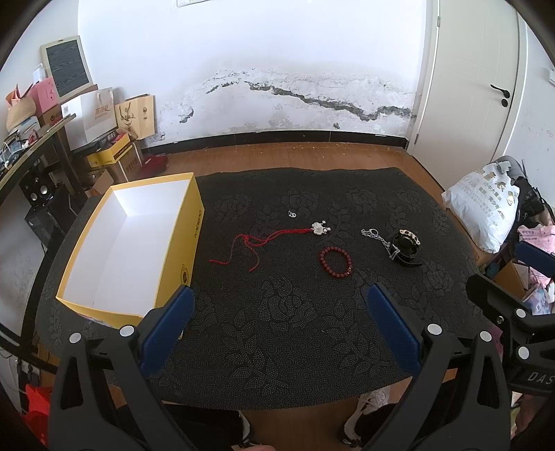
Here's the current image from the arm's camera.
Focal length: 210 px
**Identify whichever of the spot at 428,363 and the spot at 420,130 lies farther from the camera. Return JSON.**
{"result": "spot at 420,130"}

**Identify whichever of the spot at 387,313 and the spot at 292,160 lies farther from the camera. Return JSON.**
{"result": "spot at 292,160"}

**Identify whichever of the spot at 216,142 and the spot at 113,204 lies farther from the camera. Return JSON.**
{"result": "spot at 216,142"}

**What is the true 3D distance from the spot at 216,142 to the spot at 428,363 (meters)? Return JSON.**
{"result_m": 1.799}

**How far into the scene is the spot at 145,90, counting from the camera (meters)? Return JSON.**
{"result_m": 1.162}

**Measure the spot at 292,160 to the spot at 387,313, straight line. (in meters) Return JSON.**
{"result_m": 1.485}

